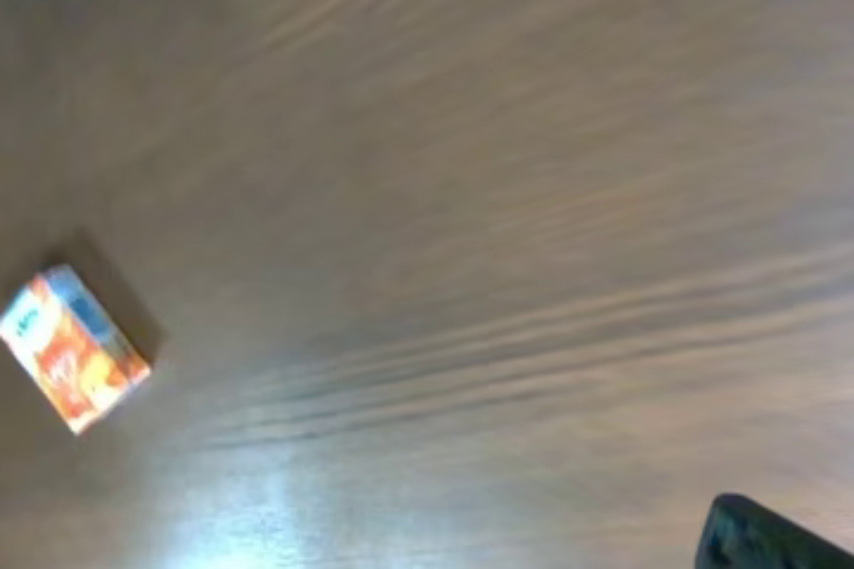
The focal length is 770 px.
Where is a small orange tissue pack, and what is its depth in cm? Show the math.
Pixel: (77, 354)
Edges: (23, 289), (115, 404)
Apparent size = √((115 − 23)² + (404 − 289)²) = 147 px
Real size ≈ 7.8 cm
Depth = focal length × real size ÷ apparent size = 770 × 7.8 ÷ 147 = 40.9 cm
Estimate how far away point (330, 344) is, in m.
0.360
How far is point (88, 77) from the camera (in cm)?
38.0
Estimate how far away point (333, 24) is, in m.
0.315
